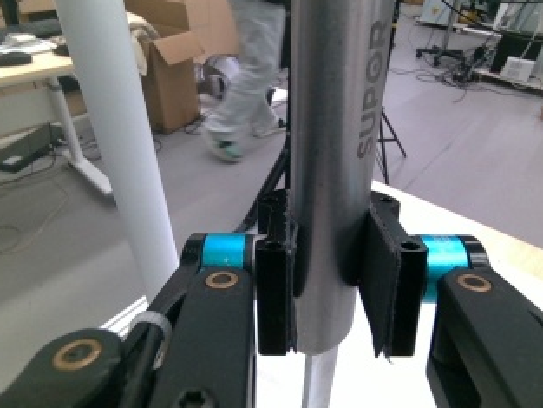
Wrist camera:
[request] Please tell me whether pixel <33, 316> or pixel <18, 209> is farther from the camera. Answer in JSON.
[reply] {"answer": "pixel <18, 209>"}
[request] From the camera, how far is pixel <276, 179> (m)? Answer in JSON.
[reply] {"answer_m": 1.56}
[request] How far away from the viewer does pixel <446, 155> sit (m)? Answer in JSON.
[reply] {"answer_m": 2.10}
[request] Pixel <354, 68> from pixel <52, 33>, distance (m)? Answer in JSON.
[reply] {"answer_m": 1.75}
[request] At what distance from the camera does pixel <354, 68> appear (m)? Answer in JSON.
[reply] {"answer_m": 0.07}
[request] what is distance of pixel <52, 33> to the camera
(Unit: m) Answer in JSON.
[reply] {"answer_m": 1.47}
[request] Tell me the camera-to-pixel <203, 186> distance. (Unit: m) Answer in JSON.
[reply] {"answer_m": 1.79}
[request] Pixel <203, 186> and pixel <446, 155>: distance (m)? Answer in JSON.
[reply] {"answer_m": 1.37}
